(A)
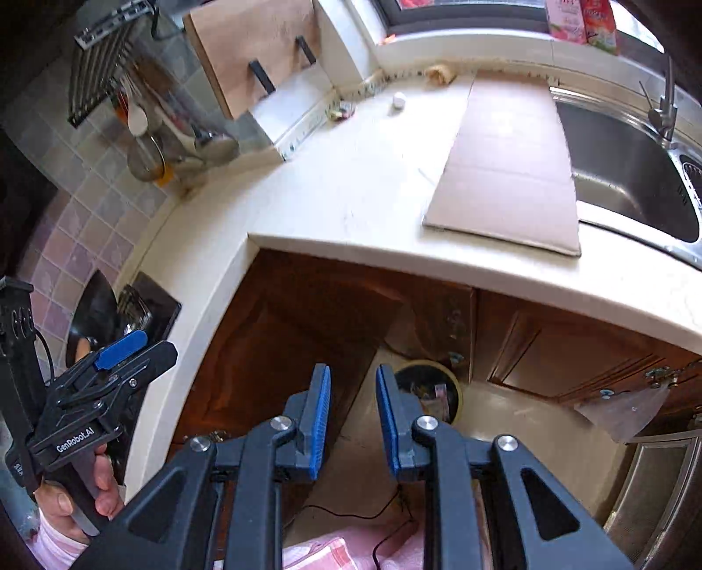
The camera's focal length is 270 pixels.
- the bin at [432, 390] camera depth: 31.0 inches
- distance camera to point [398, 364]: 37.6 inches
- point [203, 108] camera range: 15.1 inches
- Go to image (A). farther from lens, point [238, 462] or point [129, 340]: Point [129, 340]
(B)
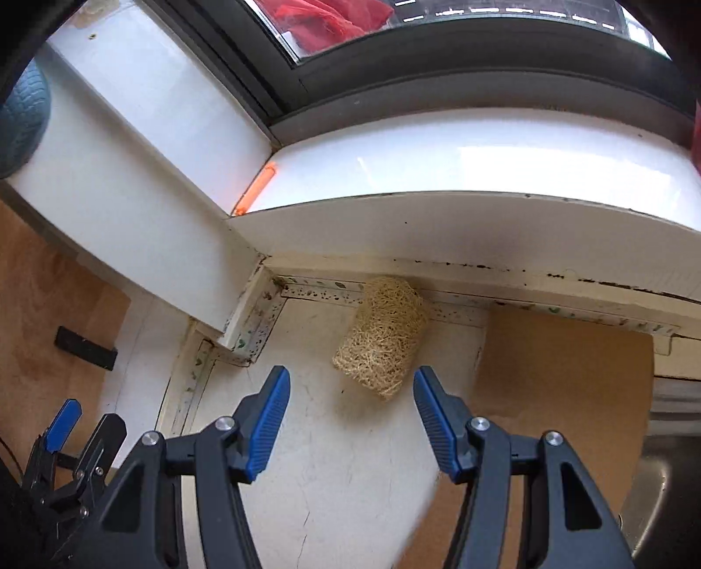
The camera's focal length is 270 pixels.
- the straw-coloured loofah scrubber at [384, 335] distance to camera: 7.5 inches
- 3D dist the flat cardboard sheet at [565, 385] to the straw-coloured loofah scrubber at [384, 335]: 5.6 inches
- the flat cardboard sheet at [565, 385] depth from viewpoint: 5.4 inches
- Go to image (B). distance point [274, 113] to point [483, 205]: 11.0 inches
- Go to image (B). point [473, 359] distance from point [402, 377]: 2.3 inches
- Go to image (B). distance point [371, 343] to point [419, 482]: 4.5 inches
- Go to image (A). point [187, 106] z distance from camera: 14.7 inches
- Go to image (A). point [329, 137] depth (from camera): 17.8 inches
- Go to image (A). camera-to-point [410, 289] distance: 13.5 inches
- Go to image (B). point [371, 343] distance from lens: 7.5 inches
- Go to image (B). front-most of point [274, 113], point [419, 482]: Point [419, 482]
